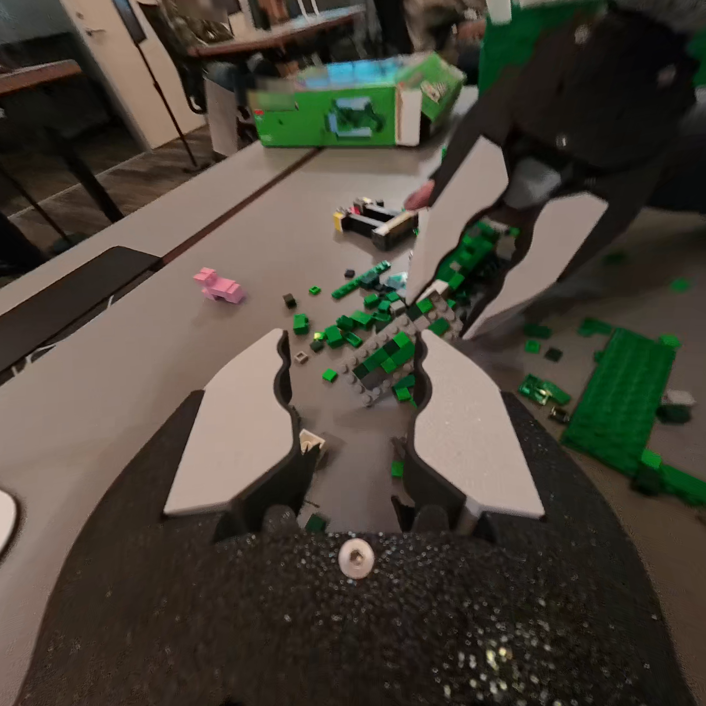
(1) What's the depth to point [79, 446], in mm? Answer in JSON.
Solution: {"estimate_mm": 201}
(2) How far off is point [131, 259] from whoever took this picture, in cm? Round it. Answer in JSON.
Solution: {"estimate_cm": 35}
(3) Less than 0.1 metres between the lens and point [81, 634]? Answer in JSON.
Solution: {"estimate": true}
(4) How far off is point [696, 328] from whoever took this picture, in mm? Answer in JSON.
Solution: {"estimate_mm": 194}
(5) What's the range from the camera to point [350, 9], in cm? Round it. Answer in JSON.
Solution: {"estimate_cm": 224}
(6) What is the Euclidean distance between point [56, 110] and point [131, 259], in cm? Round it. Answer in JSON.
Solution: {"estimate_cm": 135}
